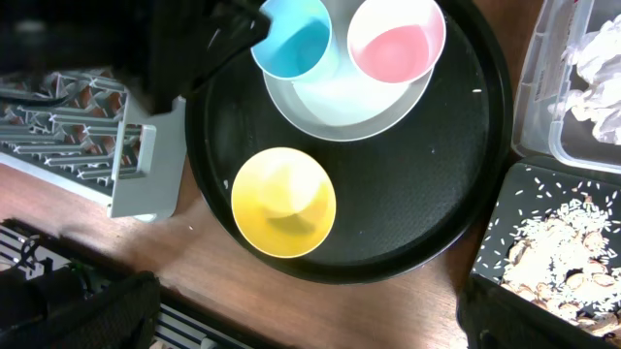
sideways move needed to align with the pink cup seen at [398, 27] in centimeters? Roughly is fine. 9cm to the right, approximately.
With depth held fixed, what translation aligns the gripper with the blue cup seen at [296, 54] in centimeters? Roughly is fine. Shift it 1cm to the left and 5cm up.
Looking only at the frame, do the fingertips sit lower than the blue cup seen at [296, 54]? Yes.
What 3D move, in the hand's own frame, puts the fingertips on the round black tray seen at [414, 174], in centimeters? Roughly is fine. Measured from the fingertips in the gripper's own frame, the round black tray seen at [414, 174] lies 12cm to the right, 7cm down and 24cm forward.
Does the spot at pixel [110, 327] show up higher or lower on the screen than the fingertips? In the camera image, the spot at pixel [110, 327] appears lower than the fingertips.
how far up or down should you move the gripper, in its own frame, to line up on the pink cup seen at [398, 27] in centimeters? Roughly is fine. A correction of 7cm up.
